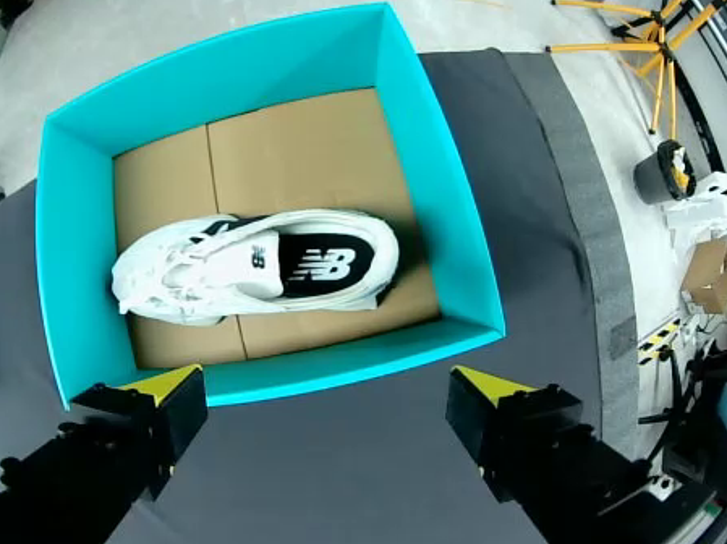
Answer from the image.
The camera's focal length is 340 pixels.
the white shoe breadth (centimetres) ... 7.6
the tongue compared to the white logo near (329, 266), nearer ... tongue
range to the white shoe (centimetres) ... 27.1
